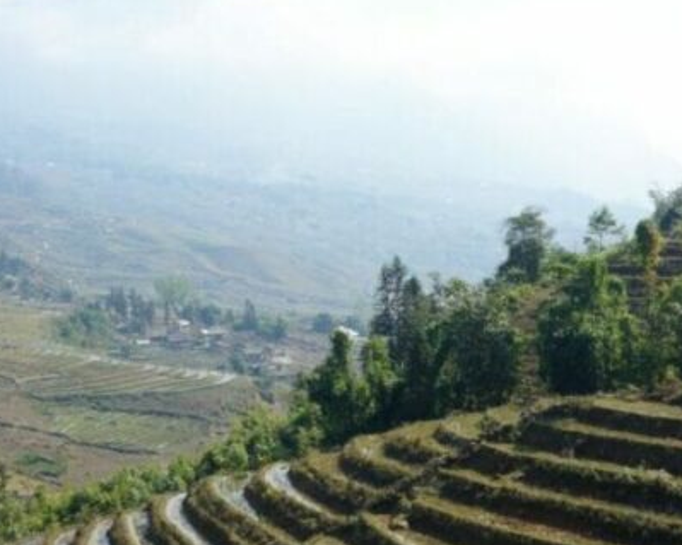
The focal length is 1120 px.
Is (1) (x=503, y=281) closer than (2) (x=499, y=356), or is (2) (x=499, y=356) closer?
(2) (x=499, y=356)

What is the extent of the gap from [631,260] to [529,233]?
12.7 metres

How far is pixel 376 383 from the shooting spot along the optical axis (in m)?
50.3

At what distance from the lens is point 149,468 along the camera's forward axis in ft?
178

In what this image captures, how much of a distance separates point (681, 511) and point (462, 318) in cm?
2055

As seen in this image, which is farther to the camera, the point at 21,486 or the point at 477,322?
the point at 21,486

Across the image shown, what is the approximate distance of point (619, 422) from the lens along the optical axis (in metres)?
32.2

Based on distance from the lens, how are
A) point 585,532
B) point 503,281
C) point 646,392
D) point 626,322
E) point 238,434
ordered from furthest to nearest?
point 503,281
point 238,434
point 626,322
point 646,392
point 585,532

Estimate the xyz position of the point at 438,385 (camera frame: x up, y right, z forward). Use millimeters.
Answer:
(-4798, 4124, 47579)

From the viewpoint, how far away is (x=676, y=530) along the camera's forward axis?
86.0ft

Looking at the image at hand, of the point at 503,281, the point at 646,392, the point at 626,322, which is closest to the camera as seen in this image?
the point at 646,392

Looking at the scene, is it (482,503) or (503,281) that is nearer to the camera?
(482,503)

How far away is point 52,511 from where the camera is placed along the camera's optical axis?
161ft

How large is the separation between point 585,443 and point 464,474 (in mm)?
3500

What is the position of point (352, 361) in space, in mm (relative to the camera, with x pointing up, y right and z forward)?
(-4474, 595, 56224)

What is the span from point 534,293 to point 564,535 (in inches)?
1298

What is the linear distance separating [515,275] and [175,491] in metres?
28.3

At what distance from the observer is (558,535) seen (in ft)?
91.0

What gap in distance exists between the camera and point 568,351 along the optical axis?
42385 mm

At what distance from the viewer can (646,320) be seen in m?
44.1

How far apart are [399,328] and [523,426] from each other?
27.1 metres

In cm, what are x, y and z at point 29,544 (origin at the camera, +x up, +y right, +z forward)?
(-1006, -1153, 4067)

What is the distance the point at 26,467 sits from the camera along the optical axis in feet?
257
